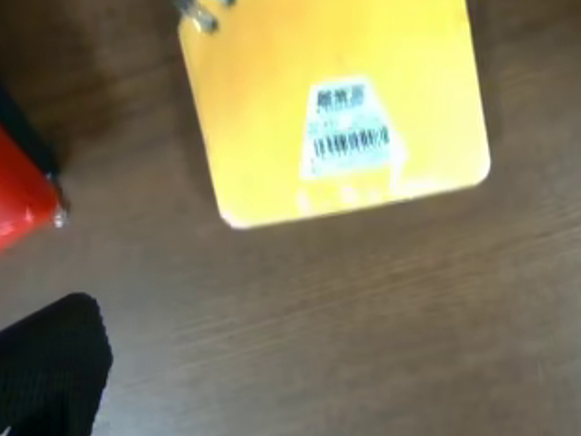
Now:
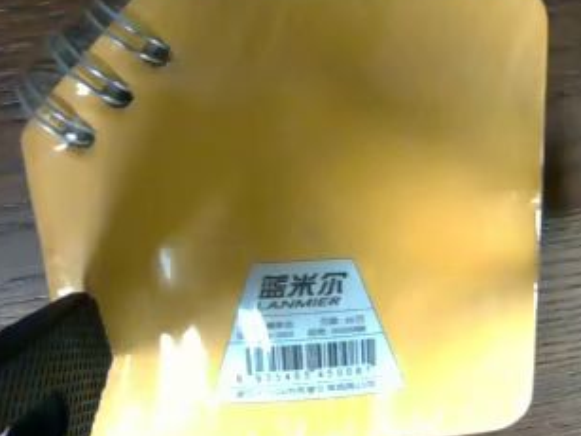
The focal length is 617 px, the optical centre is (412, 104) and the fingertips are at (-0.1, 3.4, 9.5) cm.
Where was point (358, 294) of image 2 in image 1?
[372, 98]
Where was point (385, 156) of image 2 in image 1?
[377, 15]
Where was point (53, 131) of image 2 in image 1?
[197, 22]
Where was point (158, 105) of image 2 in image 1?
[250, 1]
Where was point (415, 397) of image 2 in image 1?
[415, 164]
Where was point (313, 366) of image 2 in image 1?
[353, 147]
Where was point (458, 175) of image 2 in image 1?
[419, 21]
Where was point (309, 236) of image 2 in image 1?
[341, 66]
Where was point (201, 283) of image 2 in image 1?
[284, 101]
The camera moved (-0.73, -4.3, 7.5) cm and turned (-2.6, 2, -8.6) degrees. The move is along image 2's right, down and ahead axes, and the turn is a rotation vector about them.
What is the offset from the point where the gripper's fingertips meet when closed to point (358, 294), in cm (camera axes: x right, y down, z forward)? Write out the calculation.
Same point in image 1: (372, 98)
Lens distortion: small
Corrected for the turn = (372, 98) rotated by (2.6, -2, 8.6) degrees = (354, 62)
Disparity in y = 62 − 294 = -232 px
Pixels from centre = 62 − 104 = -42 px
Depth = (focal length × move down − pixels from centre × move ahead) ÷ disparity = (617 × (-4.3) − (-42) × 7.5) ÷ (-232) = (-2653.1 − (-315)) ÷ (-232) = -2338.1 ÷ (-232) = 10.1 cm
Right of the camera = (x − centre x) × depth ÷ focal length = (358 − 412) × 10.1 ÷ 617 = -0.9 cm
Down from the camera = (y − centre y) × depth ÷ focal length = (294 − 104) × 10.1 ÷ 617 = 3.1 cm
Offset = (right, down, depth) − fingertips = (-0.9, 3.1, 10.1) − (-0.1, 3.4, 9.5) = (-0.8, -0.3, 0.6) cm
Between the fingers? maybe
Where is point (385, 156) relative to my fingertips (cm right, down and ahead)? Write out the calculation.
Same point in image 1: (377, 15)
Lens distortion: small
Corrected for the turn = (377, 15) rotated by (2.6, -2, 8.6) degrees = (371, -20)
Disparity in y = -20 − 156 = -176 px
Pixels from centre = -20 − 104 = -124 px
Depth = (focal length × move down − pixels from centre × move ahead) ÷ disparity = (617 × (-4.3) − (-124) × 7.5) ÷ (-176) = (-2653.1 − (-930)) ÷ (-176) = -1723.1 ÷ (-176) = 9.8 cm
Right of the camera = (x − centre x) × depth ÷ focal length = (385 − 412) × 9.8 ÷ 617 = -0.4 cm
Down from the camera = (y − centre y) × depth ÷ focal length = (156 − 104) × 9.8 ÷ 617 = 0.8 cm
Offset = (right, down, depth) − fingertips = (-0.4, 0.8, 9.8) − (-0.1, 3.4, 9.5) = (-0.3, -2.6, 0.3) cm
Between the fingers? no
